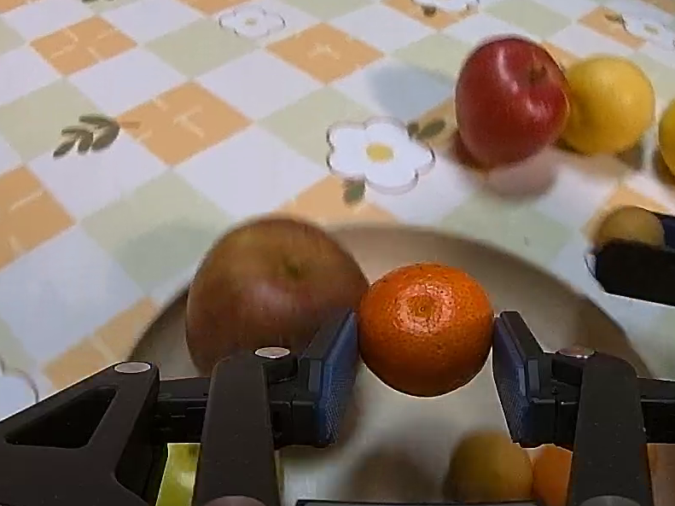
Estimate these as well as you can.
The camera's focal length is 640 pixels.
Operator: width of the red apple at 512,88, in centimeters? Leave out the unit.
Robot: 5.6
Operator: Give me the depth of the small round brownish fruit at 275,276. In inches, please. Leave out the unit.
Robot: 7.2
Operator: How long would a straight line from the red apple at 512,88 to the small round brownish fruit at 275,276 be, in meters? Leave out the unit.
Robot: 0.161
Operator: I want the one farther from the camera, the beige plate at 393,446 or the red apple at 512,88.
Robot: red apple
